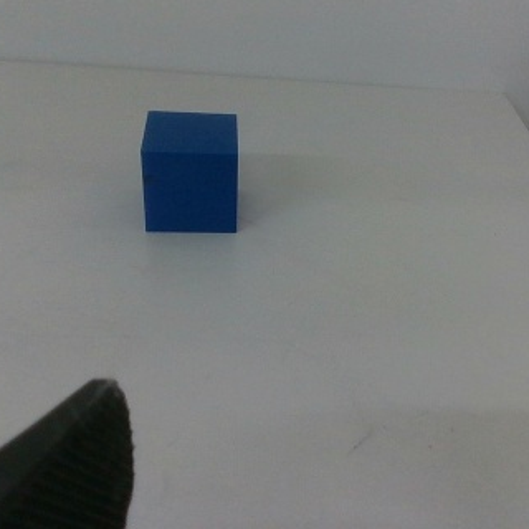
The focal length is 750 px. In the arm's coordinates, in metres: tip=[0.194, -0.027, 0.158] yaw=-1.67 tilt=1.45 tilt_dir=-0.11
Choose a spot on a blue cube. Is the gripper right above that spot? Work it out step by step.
Blue cube: at (194, 171)
Spot straight below the gripper: below the image
Error right in the image ≈ -0.071 m
Error up in the image ≈ 0.288 m
Image right, in the arm's axes = (cos(yaw), sin(yaw)) = (cos(-1.67), sin(-1.67)) = (-0.099, -0.995)
Image up, in the arm's axes = (-sin(yaw), cos(yaw)) = (0.995, -0.099)
Move = error right × image right + error up × image up = -0.071 × (-0.099, -0.995) + 0.288 × (0.995, -0.099) = (0.294, 0.042) m
New position = tip + move = (0.194, -0.027) + (0.294, 0.042) = (0.488, 0.015) m
Distance to move = √(0.294² + 0.042²) = 0.297 m
Lined up (within 0.02 m)? 0.297 ≥ 0.02, so no
